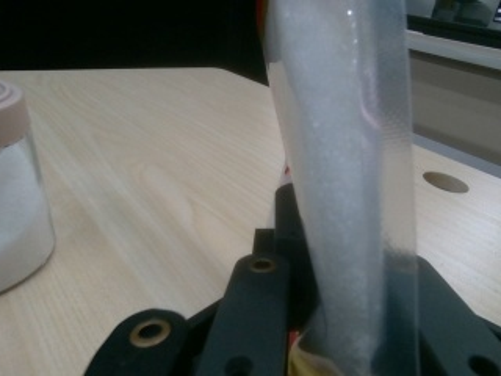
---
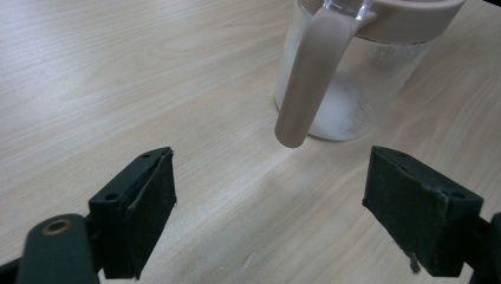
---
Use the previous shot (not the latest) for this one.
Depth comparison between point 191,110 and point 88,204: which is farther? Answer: point 191,110
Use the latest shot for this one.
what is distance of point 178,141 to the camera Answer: approx. 167 millimetres
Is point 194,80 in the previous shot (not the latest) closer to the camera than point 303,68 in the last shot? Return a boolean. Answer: false
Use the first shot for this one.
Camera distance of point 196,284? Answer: approx. 201 millimetres
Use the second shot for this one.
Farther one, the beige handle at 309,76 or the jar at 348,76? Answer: the jar
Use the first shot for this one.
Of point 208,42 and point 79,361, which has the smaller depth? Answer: point 79,361
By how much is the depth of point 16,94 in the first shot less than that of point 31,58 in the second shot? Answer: 33 millimetres
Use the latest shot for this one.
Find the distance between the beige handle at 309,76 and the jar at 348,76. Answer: approx. 39 millimetres
